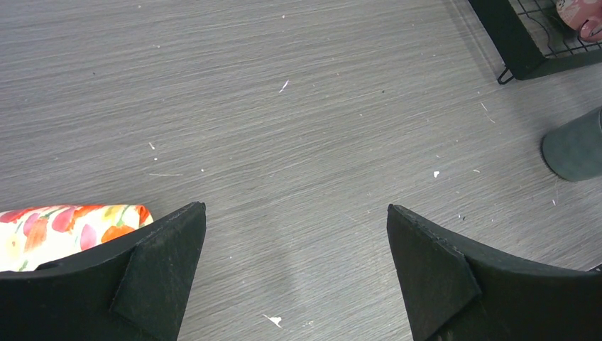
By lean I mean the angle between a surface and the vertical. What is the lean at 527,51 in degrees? 1°
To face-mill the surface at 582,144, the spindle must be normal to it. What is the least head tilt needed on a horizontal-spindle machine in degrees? 6°
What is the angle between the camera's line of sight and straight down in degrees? 21°
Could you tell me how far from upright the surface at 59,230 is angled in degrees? 82°
